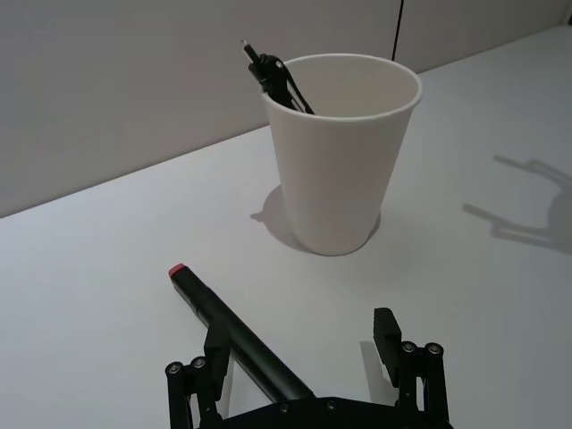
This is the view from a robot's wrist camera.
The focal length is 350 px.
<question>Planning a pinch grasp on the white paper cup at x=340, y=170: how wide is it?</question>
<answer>7.8 centimetres</answer>
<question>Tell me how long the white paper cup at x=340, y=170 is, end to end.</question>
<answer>12.6 centimetres</answer>
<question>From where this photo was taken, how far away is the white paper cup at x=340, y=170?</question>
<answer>19.5 centimetres</answer>
